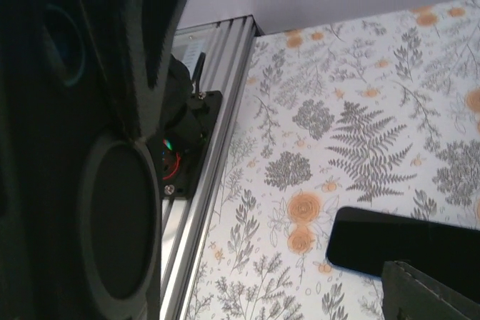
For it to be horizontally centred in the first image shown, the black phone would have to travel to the left.
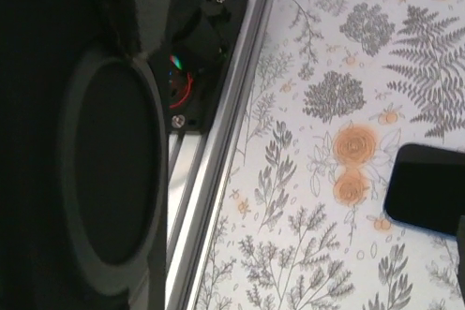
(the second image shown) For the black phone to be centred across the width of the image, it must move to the left.
